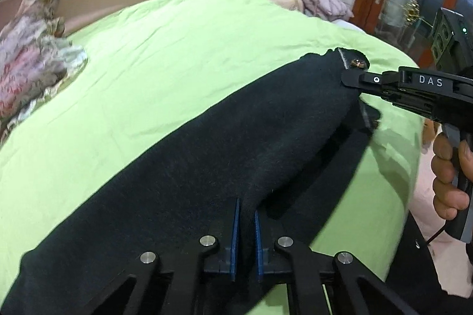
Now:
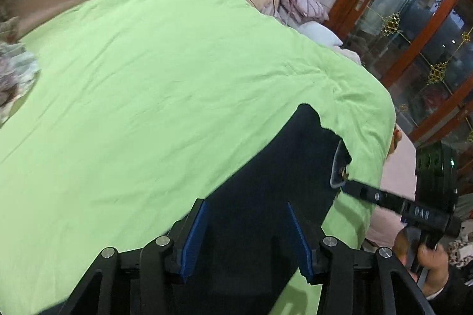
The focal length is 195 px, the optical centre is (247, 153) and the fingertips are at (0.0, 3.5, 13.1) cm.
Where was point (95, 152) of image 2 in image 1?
[141, 101]
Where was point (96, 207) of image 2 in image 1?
[135, 138]
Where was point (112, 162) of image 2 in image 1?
[156, 105]
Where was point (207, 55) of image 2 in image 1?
[239, 35]
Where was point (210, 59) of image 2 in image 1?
[242, 38]
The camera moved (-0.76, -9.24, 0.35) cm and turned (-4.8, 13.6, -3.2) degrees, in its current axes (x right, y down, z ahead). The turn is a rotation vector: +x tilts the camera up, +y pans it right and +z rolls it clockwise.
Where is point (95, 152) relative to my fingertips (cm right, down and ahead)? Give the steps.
Same point in image 1: (141, 101)
Lens distortion: too large to triangulate
Estimated depth ≈ 18.4 cm
Right of the camera ≈ -18.5 cm
Down from the camera ≈ 0.0 cm
From the fingertips = (right, down, depth) − fingertips = (-18.5, 0.0, 18.4) − (0.0, 3.5, 13.1) = (-18.5, -3.5, 5.3) cm
If I closed now, would that point be between the fingertips? no
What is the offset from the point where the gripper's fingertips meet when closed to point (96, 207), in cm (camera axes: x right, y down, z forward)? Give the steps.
Same point in image 1: (135, 138)
Lens distortion: too large to triangulate
Estimated depth ≈ 15.9 cm
Right of the camera ≈ -16.4 cm
Down from the camera ≈ 5.9 cm
From the fingertips = (right, down, depth) − fingertips = (-16.4, 5.9, 15.9) − (0.0, 3.5, 13.1) = (-16.4, 2.4, 2.8) cm
If I closed now, would that point be between the fingertips? no
